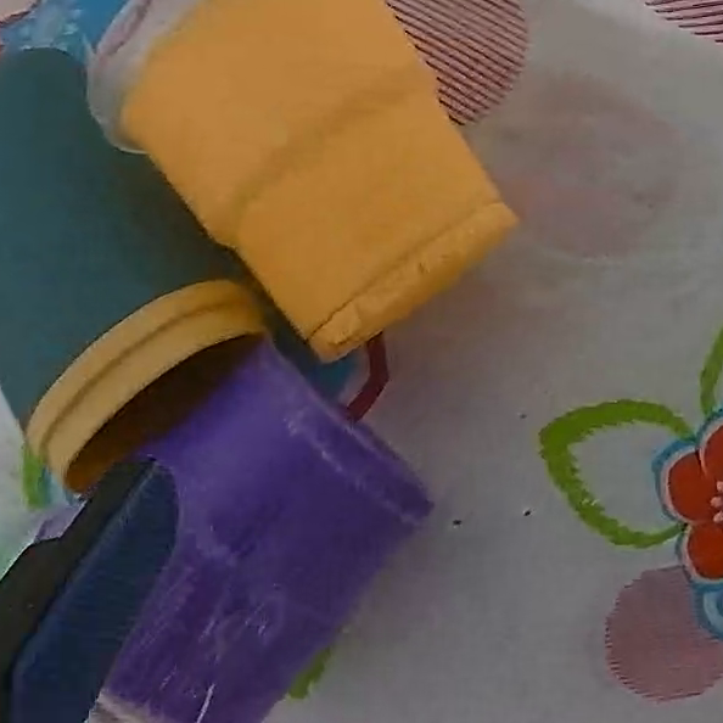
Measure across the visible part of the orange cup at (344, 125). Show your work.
Real span: about 5.7 cm
Endpoints: (212, 236), (422, 60)
Span in pixels = sqrt((422 - 212)^2 + (236 - 60)^2) = 274 px
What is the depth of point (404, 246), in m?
0.142
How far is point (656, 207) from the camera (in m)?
0.186
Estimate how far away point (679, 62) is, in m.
0.191
